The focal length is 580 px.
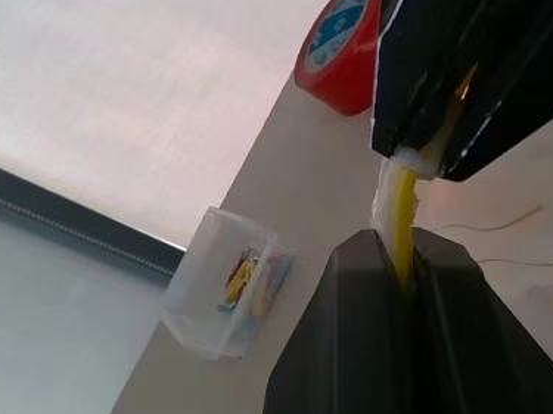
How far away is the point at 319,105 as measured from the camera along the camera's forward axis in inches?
20.87

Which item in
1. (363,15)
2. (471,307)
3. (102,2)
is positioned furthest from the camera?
(102,2)

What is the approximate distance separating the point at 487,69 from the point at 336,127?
410mm

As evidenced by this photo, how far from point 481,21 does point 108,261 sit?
2.705ft

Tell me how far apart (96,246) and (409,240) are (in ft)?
2.610

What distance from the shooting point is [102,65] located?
769 mm

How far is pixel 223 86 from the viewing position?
2.689 feet

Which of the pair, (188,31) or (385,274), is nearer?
(385,274)

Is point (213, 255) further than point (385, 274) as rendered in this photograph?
Yes

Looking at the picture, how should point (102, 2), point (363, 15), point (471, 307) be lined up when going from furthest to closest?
point (102, 2) > point (363, 15) > point (471, 307)

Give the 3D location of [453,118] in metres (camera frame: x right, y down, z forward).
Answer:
(0.024, -0.012, 0.076)

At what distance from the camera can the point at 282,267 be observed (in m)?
0.430

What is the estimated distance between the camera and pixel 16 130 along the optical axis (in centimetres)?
76.8

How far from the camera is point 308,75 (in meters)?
0.454

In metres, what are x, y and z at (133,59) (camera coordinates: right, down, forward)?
(-0.186, -0.193, 0.777)

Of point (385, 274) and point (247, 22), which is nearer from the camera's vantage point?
point (385, 274)

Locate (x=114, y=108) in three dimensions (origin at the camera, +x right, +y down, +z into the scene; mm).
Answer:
(-213, -131, 790)

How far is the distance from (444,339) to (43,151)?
79.2cm

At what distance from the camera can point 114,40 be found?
763mm

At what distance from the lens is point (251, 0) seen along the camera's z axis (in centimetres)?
79.3

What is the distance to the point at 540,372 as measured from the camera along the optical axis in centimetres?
6.3
